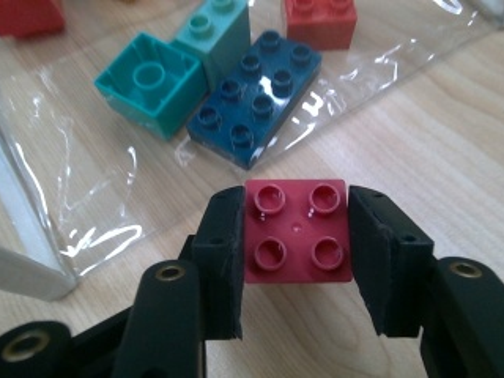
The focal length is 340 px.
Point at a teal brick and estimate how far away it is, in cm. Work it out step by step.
Pixel: (150, 84)
Edge pixels: (127, 117), (177, 50)
Span in pixels = √((177 - 127)² + (117 - 50)²) = 84 px
Physical span ≈ 3.4 cm
Depth = focal length · physical span / span in pixels = 340 · 3.4 / 84 = 13.8 cm
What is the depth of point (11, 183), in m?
0.14
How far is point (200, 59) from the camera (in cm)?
13.9
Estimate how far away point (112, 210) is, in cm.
14.1
